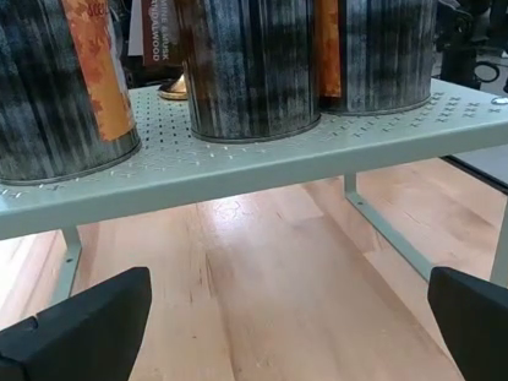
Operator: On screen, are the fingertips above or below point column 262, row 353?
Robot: Above.
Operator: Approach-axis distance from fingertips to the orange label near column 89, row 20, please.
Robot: 3.6 in.
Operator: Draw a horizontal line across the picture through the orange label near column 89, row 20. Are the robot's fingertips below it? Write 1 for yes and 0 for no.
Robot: 1.
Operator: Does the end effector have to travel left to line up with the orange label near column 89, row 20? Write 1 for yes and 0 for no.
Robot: 1
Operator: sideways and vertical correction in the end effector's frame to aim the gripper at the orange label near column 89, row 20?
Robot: 3.3 in left, 3.1 in up.
